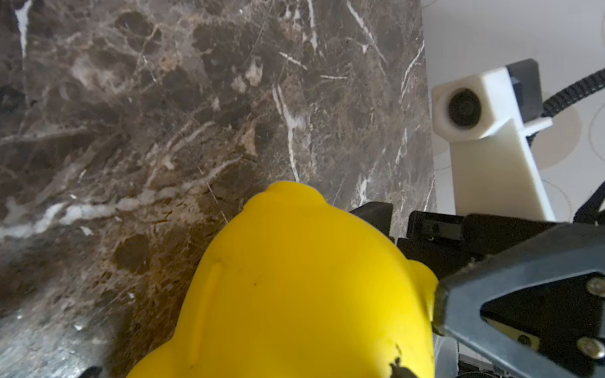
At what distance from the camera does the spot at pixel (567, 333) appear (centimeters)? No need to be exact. 15 centimeters.
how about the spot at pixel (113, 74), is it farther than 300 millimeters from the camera No.
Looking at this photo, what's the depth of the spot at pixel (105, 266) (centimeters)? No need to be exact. 12 centimeters.
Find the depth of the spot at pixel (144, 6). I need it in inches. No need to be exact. 5 inches.
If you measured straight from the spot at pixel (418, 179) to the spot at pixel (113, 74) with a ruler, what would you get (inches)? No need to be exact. 15 inches.
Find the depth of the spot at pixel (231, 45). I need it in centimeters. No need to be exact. 17 centimeters.
